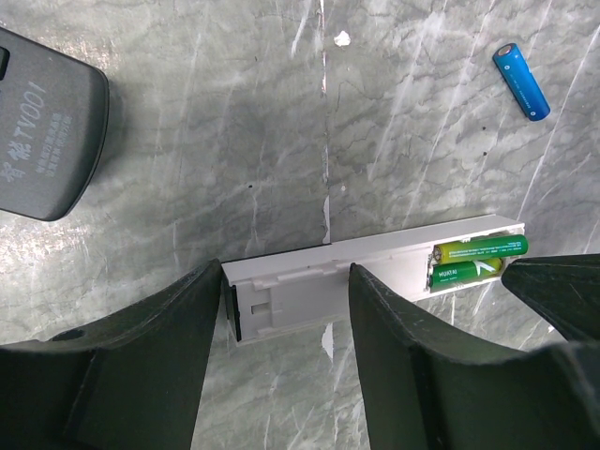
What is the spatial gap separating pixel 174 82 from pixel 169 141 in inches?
0.82

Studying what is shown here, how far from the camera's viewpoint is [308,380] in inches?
7.53

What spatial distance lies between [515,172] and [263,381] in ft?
0.575

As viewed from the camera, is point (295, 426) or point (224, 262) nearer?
point (224, 262)

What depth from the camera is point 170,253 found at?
147mm

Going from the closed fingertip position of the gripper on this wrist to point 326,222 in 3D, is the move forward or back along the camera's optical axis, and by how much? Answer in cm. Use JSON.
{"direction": "forward", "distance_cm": 1.9}

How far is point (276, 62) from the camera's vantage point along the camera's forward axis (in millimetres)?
141

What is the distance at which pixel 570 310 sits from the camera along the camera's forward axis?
0.516 feet

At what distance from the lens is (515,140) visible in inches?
7.71

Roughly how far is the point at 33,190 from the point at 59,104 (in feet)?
0.083

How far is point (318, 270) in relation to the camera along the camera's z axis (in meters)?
0.146

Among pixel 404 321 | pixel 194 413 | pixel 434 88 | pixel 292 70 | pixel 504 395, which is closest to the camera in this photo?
pixel 504 395

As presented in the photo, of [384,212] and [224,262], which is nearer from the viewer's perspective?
[224,262]

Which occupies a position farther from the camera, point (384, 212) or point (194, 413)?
point (384, 212)

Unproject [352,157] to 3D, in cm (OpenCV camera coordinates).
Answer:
(2.4, -3.1, 16.4)

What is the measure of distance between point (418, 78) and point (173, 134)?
0.109 meters

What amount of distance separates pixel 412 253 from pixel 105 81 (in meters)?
0.133

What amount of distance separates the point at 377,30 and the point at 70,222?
0.464 ft

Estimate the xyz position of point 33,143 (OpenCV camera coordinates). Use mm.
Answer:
(-73, -23, 100)

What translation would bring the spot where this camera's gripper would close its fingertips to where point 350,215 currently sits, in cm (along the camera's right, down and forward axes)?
(3.0, -2.3, 2.3)

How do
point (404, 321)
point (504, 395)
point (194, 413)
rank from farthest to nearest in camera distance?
point (194, 413) → point (404, 321) → point (504, 395)

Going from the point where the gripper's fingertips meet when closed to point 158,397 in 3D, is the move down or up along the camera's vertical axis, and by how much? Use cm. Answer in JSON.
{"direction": "down", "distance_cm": 2.3}

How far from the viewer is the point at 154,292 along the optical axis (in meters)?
0.149

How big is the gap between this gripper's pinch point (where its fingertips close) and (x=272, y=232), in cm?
2.0

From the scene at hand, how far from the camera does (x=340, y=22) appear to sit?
0.476ft

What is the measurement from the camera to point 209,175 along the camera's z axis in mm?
144

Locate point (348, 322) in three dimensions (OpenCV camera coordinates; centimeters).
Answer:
(2.6, 4.9, 19.0)
